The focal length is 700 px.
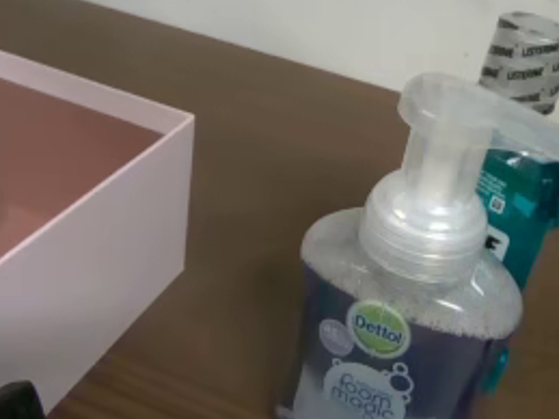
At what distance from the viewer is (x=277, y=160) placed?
0.493m

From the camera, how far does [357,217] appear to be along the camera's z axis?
0.260 m

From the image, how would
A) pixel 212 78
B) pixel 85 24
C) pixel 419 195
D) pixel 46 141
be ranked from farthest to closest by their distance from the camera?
pixel 85 24 > pixel 212 78 > pixel 46 141 > pixel 419 195

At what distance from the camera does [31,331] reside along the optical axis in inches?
10.51

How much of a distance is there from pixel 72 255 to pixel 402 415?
135 mm

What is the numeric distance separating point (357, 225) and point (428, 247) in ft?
0.126

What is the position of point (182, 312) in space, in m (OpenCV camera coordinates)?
(-0.046, 0.050, 0.359)

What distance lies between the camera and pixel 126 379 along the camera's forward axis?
32.1cm

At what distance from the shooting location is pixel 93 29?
646 millimetres

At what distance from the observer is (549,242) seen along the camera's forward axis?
1.474 feet

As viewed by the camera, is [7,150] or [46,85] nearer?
[46,85]

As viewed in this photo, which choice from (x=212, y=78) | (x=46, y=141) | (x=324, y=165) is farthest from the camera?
(x=212, y=78)

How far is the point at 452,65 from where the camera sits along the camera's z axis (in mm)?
596

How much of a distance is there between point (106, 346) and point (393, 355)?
0.478ft

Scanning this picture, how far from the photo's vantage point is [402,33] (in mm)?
599

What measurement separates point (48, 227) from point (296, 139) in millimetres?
292

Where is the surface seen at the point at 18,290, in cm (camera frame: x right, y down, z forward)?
(-8.5, 2.6, 24.9)

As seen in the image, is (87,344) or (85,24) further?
(85,24)

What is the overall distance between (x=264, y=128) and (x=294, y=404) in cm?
27.9

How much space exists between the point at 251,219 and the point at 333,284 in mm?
191

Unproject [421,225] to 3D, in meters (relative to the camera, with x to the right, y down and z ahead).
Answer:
(0.046, 0.005, 0.219)

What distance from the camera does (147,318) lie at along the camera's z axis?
1.157 ft
